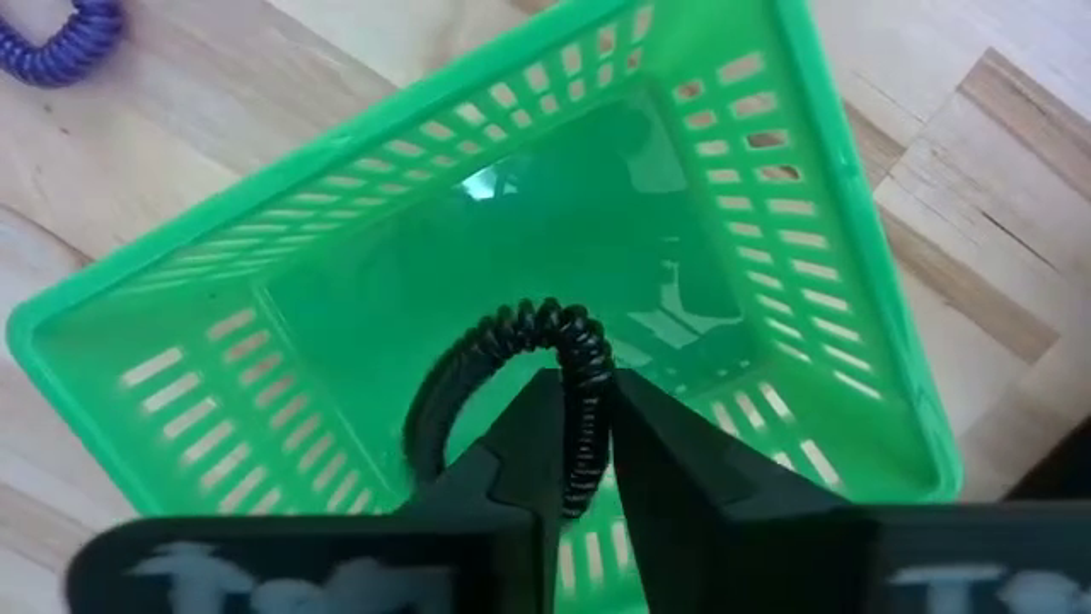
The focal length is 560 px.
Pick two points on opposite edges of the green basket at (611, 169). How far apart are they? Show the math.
Real span: about 13.7 cm
Edges: (94, 265), (885, 248)
Span in pixels = sqrt((885 - 94)^2 + (265 - 248)^2) = 791 px
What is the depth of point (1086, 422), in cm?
15.7
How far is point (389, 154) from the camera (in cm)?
10.0
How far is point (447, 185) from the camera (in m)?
0.144
